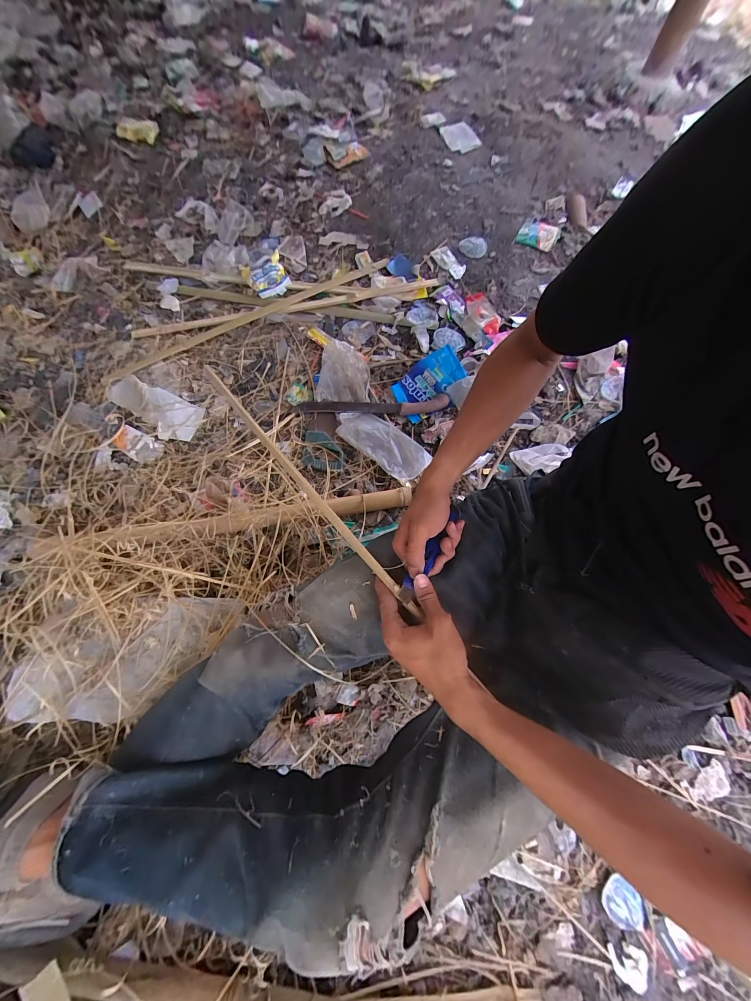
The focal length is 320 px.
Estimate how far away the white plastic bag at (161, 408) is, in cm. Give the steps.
Edges: (109, 389), (196, 431)
Physical size ~ 25.0 cm
Apparent size = sqrt((196 - 109)**2 + (431 - 389)**2) = 97 px
Depth = focal length * physical size / apparent size = 320 * 25.0 / 97 = 82.5 cm
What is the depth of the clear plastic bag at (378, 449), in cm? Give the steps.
Edges: (340, 414), (420, 475)
Physical size ~ 25.9 cm
Apparent size = sqrt((420 - 340)**2 + (475 - 414)**2) = 101 px
Depth = focal length * physical size / apparent size = 320 * 25.9 / 101 = 82.1 cm
